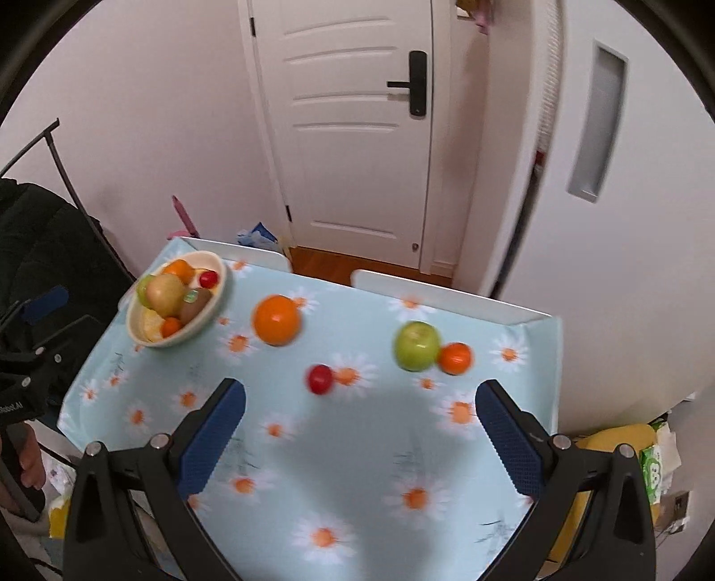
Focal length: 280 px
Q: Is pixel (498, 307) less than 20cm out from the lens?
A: No.
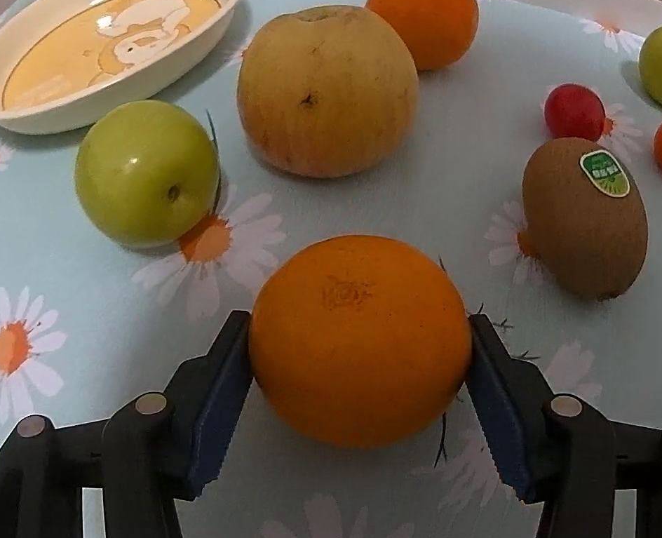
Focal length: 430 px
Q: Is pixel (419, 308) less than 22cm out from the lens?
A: Yes.
